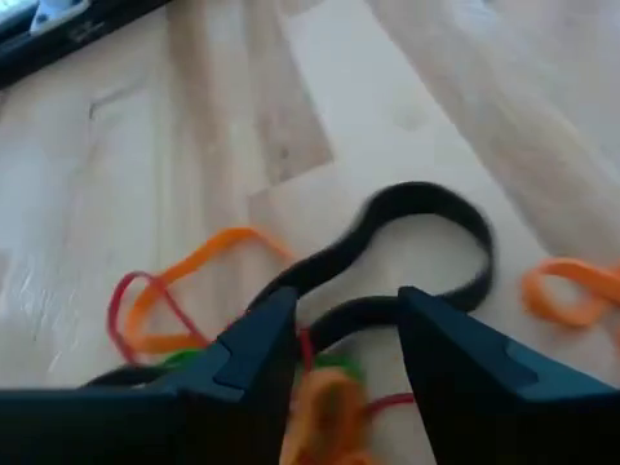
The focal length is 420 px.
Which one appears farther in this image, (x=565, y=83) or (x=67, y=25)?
(x=67, y=25)

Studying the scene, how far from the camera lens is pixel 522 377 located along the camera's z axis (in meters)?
0.061

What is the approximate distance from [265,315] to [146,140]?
171mm

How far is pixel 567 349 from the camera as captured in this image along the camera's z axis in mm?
104

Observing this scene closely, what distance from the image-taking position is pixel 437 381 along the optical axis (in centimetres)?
8.0

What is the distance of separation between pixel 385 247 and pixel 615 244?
0.064m

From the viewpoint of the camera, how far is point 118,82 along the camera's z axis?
0.270 metres

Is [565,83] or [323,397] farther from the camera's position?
[565,83]

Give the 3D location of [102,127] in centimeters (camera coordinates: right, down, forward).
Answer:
(-12.1, -6.2, 24.5)

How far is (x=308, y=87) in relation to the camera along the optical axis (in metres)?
0.199

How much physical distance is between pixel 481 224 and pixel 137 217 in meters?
0.145

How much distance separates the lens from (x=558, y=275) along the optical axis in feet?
0.373

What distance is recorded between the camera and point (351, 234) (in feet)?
0.459

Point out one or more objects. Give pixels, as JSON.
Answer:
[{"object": "black band", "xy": [420, 239]}]

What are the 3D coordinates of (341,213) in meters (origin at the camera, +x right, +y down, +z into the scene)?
(0.011, -0.007, 0.151)

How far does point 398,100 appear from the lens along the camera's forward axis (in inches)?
6.81

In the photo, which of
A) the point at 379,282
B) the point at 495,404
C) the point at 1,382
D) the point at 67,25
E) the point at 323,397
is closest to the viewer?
the point at 495,404

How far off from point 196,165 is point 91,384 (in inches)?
3.97
